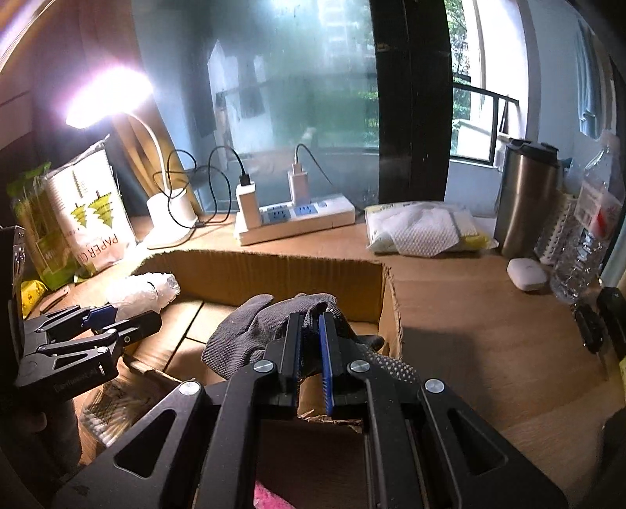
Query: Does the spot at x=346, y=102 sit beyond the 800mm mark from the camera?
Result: no
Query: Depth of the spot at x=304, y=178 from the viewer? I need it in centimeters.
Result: Depth: 37.1cm.
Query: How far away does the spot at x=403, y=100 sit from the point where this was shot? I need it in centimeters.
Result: Looks like 35.6cm.
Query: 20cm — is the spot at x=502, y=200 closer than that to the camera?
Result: no
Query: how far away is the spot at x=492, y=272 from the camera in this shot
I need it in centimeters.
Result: Depth: 24.8cm.
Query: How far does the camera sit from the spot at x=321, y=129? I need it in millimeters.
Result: Roughly 443mm from the viewpoint.
